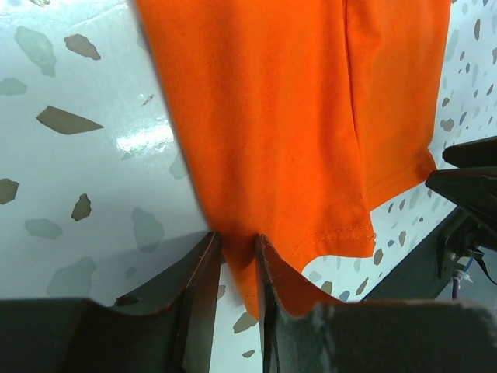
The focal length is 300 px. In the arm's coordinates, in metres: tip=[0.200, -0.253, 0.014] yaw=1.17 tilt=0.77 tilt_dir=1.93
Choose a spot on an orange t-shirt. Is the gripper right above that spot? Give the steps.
Orange t-shirt: pixel (300, 101)
Spot straight below the gripper: (236, 239)
Offset right in the image ≈ 0.041 m
Offset up in the image ≈ 0.063 m
Image right, in the arm's axes = (cos(yaw), sin(yaw)) = (cos(1.17), sin(1.17)) = (0.390, 0.921)
Image up, in the arm's axes = (-sin(yaw), cos(yaw)) = (-0.921, 0.390)
Move = offset right · image right + offset up · image up = 0.041 · (0.390, 0.921) + 0.063 · (-0.921, 0.390) = (-0.042, 0.062) m
Target = tip + move = (0.200, -0.253) + (-0.042, 0.062) = (0.158, -0.191) m
Distance to move = √((-0.042)² + 0.062²) = 0.075 m
Lined up (within 0.02 m)? 0.075 ≥ 0.02, so no
